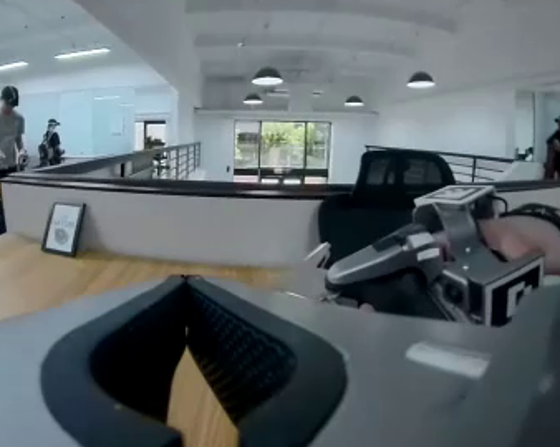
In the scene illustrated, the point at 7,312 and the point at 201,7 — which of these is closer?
the point at 7,312

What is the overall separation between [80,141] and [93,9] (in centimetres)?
425.2

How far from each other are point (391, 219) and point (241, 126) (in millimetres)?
5662

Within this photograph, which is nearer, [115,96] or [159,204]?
[159,204]

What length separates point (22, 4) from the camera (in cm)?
149.8

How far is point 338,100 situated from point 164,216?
6.509 metres

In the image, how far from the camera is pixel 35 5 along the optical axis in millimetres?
1695

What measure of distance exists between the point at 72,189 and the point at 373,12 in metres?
5.476

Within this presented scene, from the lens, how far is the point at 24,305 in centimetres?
43.4

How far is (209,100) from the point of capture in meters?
5.566

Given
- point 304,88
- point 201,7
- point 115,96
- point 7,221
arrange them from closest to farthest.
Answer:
point 7,221
point 201,7
point 115,96
point 304,88

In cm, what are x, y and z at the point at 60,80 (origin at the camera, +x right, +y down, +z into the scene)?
(-475.0, -307.6, 345.2)

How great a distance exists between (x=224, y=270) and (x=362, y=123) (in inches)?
260.50

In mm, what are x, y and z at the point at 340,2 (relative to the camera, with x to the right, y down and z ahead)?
(1436, -3795, 3601)

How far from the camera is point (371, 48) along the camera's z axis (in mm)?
4896

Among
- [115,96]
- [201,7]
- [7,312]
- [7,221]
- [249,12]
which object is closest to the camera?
[7,312]

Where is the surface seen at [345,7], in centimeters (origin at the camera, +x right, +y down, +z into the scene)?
(151.5, -370.9, 365.3)

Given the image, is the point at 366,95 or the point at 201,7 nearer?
the point at 201,7

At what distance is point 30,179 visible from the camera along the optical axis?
669 mm

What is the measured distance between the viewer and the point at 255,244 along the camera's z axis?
893 mm

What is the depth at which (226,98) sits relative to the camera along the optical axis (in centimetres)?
565.1

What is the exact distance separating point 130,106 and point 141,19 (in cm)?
324.6

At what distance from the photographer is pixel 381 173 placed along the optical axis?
2.690 feet
